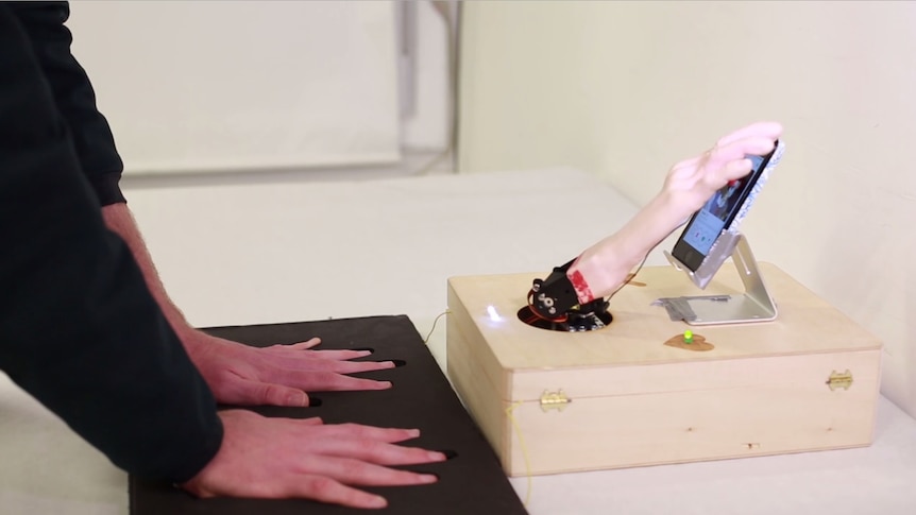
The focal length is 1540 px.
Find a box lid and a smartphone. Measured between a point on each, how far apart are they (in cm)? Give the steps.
Box lid: pixel (656, 324), depth ≈ 130.4 cm
Smartphone: pixel (724, 211), depth ≈ 128.1 cm
Difference across the image ≈ 10.9 cm
Depth difference = 130.4 - 128.1 = 2.3 cm
Total distance = √(difference across the image² + depth difference²) = √(10.9² + 2.3²) = 11.1 cm
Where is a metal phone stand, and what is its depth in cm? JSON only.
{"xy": [727, 304], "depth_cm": 135.1}
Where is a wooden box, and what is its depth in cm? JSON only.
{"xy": [660, 378], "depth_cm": 123.4}
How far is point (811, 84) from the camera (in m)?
1.590
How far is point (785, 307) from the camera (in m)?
1.345
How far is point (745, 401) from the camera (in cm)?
125.9
